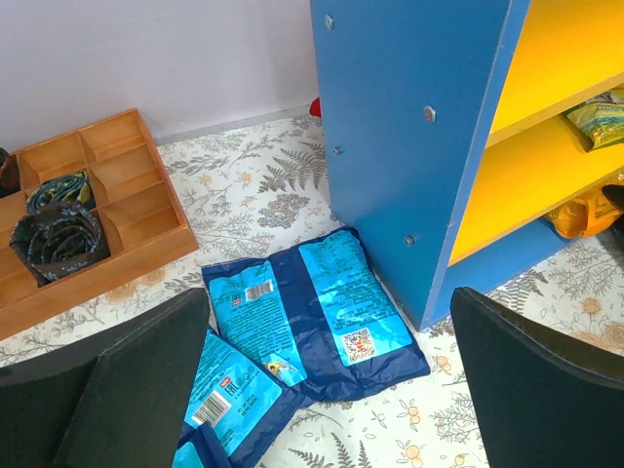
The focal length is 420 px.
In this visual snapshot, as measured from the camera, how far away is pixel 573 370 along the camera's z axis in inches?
2.83

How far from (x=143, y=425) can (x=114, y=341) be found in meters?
0.022

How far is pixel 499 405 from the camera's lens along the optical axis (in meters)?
0.104

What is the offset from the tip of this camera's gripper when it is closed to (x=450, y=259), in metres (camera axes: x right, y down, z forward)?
(0.106, 0.001, 0.185)

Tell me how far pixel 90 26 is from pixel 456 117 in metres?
0.513

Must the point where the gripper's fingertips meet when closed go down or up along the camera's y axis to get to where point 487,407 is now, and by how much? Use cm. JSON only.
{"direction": "down", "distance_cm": 2.7}

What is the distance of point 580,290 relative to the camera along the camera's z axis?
0.454 metres

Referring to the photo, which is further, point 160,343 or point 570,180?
point 570,180

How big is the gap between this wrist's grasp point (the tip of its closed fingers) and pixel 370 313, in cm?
29.0

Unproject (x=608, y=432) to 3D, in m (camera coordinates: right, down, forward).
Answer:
(0.046, 0.031, 0.062)

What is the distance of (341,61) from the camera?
330 millimetres

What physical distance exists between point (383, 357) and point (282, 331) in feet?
0.340

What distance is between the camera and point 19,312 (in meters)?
0.479

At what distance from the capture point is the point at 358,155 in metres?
0.383

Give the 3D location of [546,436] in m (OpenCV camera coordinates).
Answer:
(0.047, 0.041, 0.080)

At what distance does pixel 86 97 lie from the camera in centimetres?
61.3

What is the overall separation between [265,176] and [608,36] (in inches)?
16.96

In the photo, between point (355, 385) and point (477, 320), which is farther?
point (355, 385)

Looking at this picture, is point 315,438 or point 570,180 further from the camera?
point 315,438

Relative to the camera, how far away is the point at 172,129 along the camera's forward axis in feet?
2.234

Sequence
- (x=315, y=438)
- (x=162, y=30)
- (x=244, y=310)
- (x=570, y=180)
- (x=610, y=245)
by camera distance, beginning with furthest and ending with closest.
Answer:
1. (x=162, y=30)
2. (x=610, y=245)
3. (x=244, y=310)
4. (x=315, y=438)
5. (x=570, y=180)

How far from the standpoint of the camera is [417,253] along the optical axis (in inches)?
14.01

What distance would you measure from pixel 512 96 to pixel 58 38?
55.4cm

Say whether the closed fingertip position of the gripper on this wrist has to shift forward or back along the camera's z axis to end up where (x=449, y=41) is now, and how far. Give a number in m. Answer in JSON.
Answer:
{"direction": "forward", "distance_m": 0.055}

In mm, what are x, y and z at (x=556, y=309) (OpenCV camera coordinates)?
(270, 84, 444)

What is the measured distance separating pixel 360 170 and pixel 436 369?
8.57 inches

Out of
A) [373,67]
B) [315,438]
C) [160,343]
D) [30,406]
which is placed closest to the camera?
[30,406]
